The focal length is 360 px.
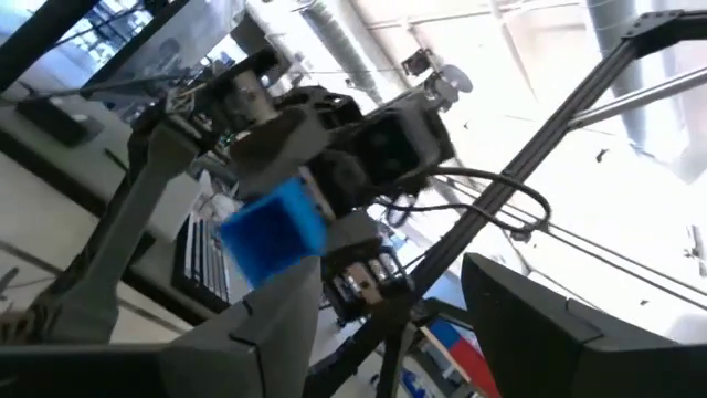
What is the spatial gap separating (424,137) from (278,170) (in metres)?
0.103

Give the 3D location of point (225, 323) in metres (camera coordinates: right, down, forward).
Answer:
(-0.024, 0.022, 0.065)

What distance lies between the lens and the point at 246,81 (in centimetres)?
22.3

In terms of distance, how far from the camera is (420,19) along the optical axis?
3471 millimetres

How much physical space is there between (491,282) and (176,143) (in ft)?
1.484

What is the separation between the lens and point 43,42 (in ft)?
2.143

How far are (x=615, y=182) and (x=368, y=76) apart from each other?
9.154 feet

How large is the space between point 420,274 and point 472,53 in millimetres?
3236

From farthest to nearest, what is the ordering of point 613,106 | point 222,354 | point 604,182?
1. point 604,182
2. point 613,106
3. point 222,354

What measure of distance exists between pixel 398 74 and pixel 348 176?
4423mm

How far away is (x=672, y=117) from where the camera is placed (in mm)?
1787

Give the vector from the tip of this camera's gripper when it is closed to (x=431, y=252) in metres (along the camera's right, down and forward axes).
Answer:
(0.113, 0.063, 0.480)

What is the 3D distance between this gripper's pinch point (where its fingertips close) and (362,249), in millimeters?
109

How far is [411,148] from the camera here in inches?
9.32

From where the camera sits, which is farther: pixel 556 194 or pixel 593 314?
pixel 556 194

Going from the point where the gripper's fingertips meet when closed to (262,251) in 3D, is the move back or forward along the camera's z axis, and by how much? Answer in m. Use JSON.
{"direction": "forward", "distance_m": 0.038}

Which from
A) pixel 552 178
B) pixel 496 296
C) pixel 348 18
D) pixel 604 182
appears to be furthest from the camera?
pixel 348 18

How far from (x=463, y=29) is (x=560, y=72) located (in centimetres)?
92.5

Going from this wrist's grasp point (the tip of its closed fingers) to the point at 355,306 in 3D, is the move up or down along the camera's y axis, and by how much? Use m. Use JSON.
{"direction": "down", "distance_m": 0.053}

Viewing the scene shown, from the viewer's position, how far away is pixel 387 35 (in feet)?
13.399

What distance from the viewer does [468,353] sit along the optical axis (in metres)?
3.178

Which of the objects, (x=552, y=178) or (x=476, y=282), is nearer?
(x=476, y=282)

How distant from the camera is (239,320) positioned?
66 millimetres

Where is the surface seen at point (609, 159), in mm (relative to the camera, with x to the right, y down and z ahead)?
(2042, -348, 2864)

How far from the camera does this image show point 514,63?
288.7cm

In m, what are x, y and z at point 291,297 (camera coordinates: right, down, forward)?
(-0.014, 0.020, 0.077)

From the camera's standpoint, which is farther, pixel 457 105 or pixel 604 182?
pixel 457 105
